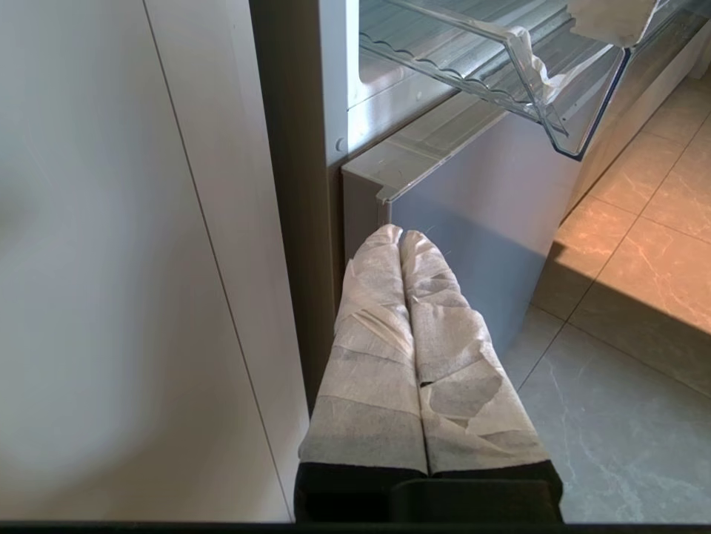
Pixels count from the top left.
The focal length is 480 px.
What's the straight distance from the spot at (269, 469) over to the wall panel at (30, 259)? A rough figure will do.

Roughly 0.46 m in a straight line.

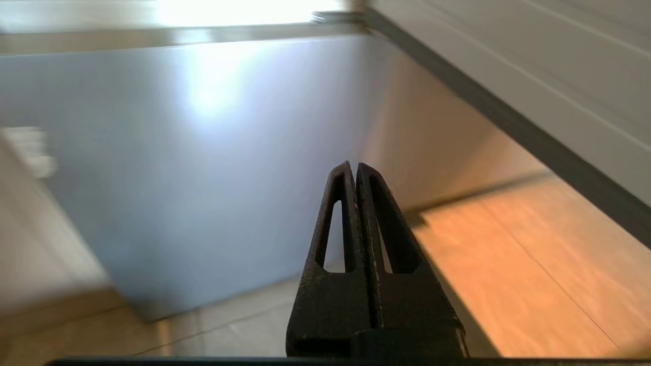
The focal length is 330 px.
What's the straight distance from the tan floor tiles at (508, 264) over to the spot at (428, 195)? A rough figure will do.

Roughly 0.40 m in a straight line.

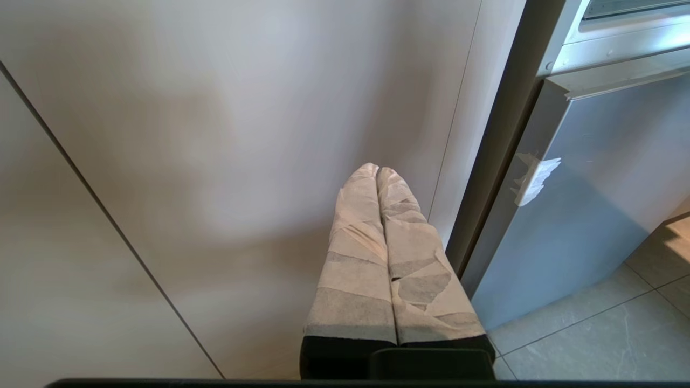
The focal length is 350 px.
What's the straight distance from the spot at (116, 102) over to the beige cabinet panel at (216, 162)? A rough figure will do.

Roughly 0.12 m in a straight line.

